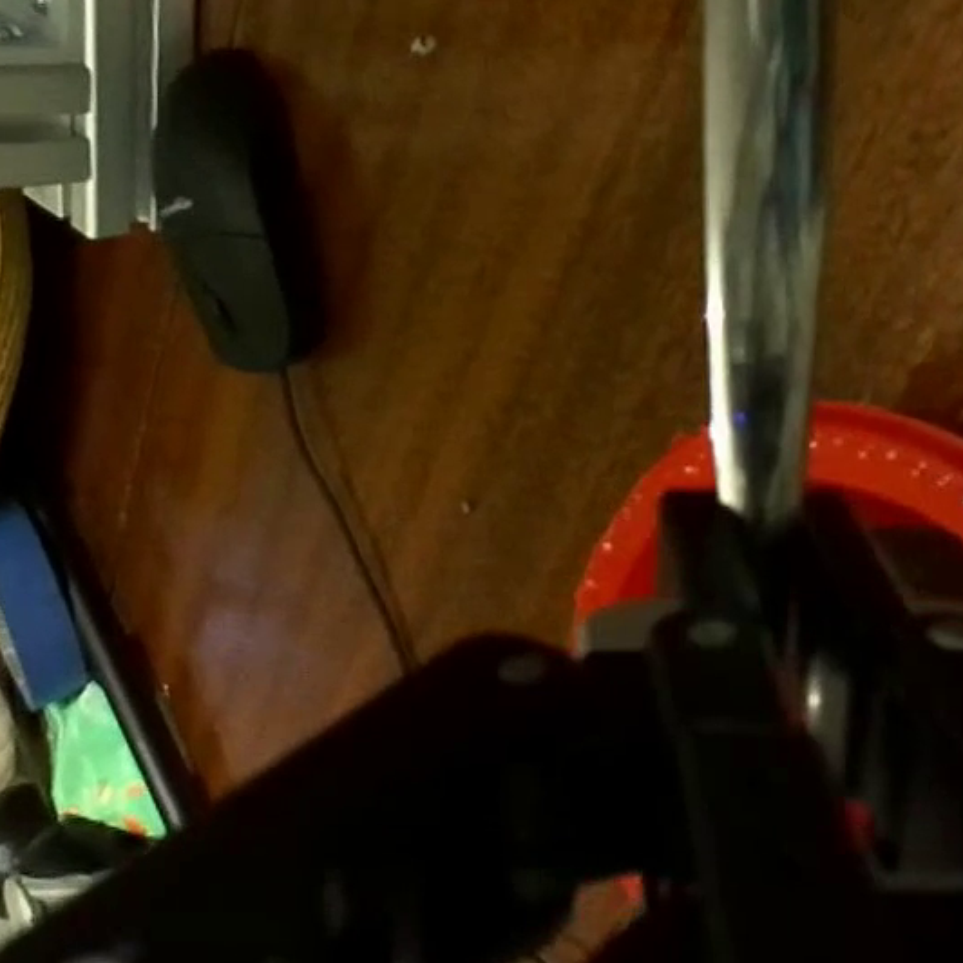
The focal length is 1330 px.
From this photo, how wide is the black mouse located at (x=236, y=232)?
[A] 19.2 cm
[B] 38.0 cm
[C] 4.9 cm
[D] 9.7 cm
Answer:
[C]
Where along the depth axis is the black mouse located at (x=236, y=232), counting from the camera?
[A] 41.7 cm
[B] 21.1 cm
Answer:
[A]
Please estimate the real-world length of the black mouse located at (x=236, y=232), taking its longest visible dimension.
[A] 45.2 cm
[B] 10.4 cm
[C] 21.6 cm
[D] 94.2 cm
Answer:
[B]
